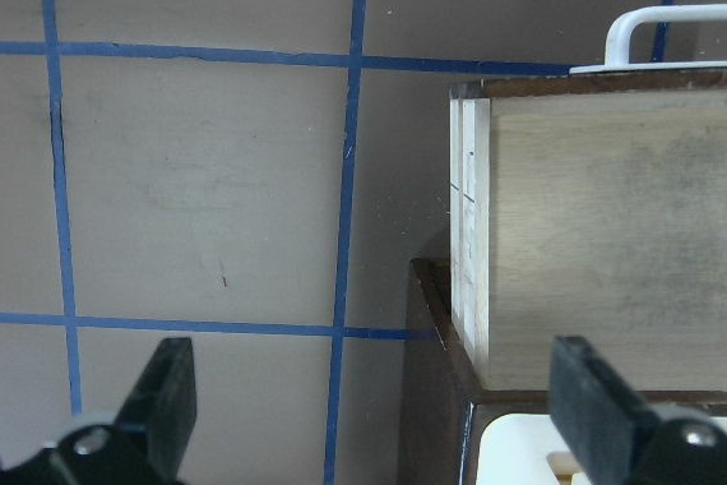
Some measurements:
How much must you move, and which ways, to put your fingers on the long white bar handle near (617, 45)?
Right by 141 millimetres, up by 85 millimetres, forward by 188 millimetres
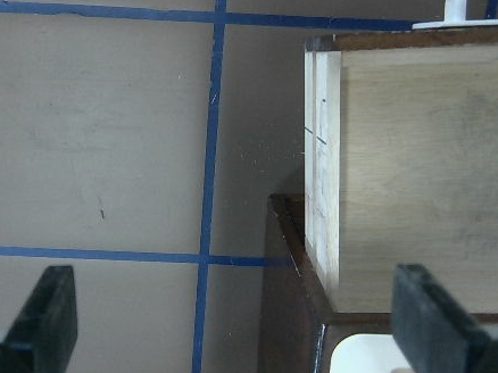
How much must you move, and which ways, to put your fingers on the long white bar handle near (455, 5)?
Right by 141 millimetres, up by 85 millimetres, forward by 186 millimetres
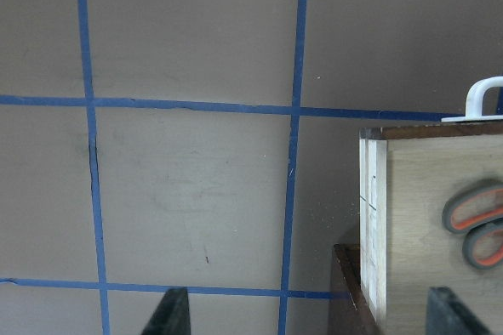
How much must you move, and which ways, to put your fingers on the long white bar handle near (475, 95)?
Right by 139 millimetres, up by 83 millimetres, forward by 178 millimetres
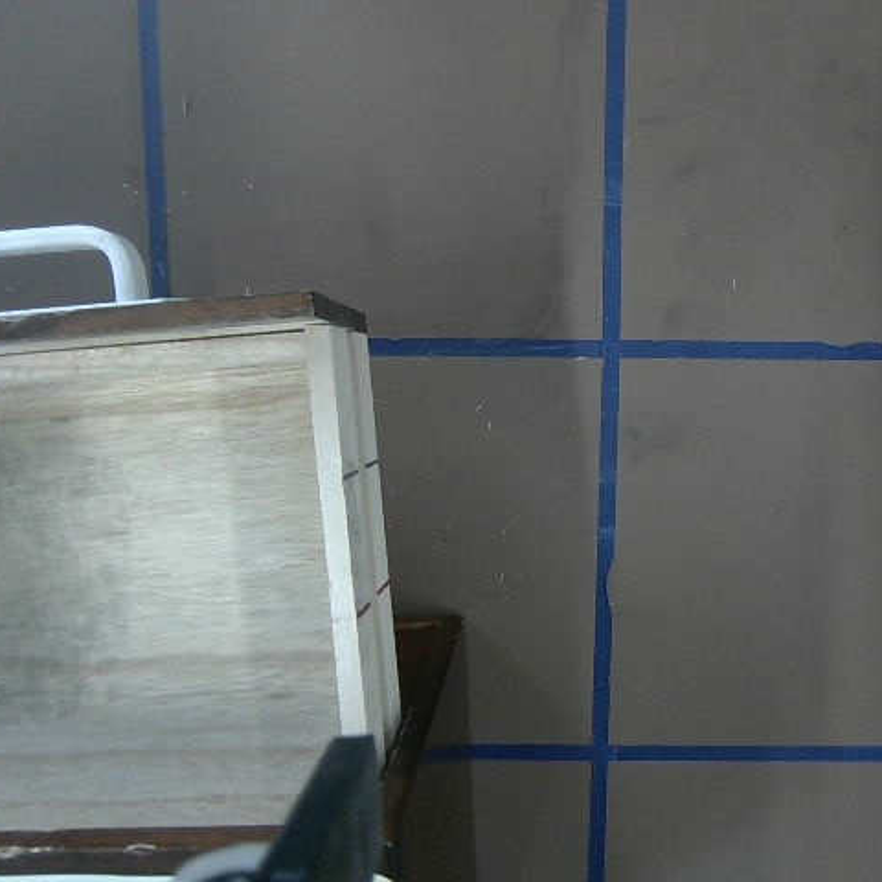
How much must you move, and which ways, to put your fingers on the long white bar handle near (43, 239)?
Left by 207 millimetres, up by 116 millimetres, forward by 164 millimetres
